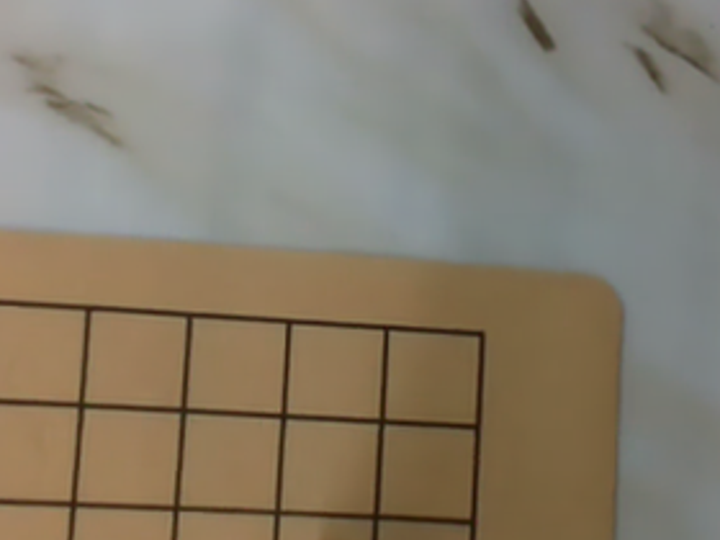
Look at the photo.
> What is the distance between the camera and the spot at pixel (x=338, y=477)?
27.8 centimetres.
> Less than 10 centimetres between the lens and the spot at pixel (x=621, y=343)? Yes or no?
No.
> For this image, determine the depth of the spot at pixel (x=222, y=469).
27.3 centimetres.
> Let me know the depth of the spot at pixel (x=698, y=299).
29.4 centimetres.
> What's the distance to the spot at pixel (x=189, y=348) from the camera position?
27.4 centimetres.
